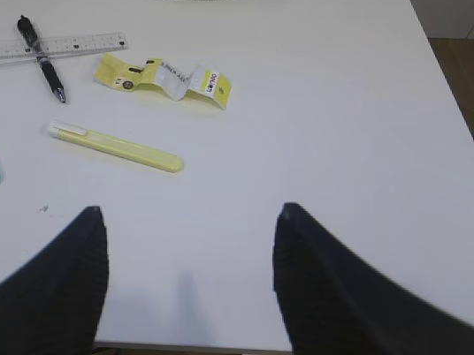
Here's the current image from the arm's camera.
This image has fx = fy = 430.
How much more forward travel do the fingers need to be level with the black pen at column 26, row 30? [cm] -> 38.9 centimetres ahead.
The yellow waste paper at column 117, row 74, left of the hand or right of it? -> My answer: left.
which way to nudge the arm for the black pen at column 26, row 30, left or right -> Left, no doubt.
What is the remaining forward travel for the fingers to reach the yellow waste paper at column 117, row 74? [cm] -> Approximately 34.1 centimetres.
